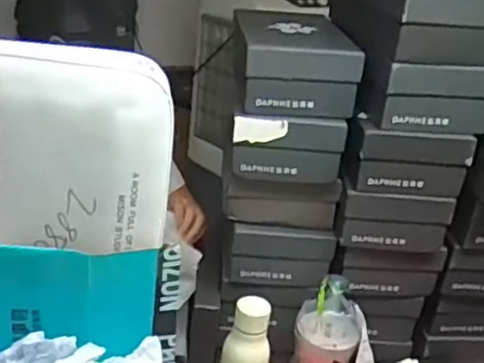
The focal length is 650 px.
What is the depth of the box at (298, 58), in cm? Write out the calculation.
Endpoints: (233, 65), (364, 65)
Real size ≈ 19.6 cm
Size in the image = 364 − 233 = 131 px
Distance from the camera = focal length × real size ÷ size in the image = 650 × 19.6 ÷ 131 = 97.3 cm
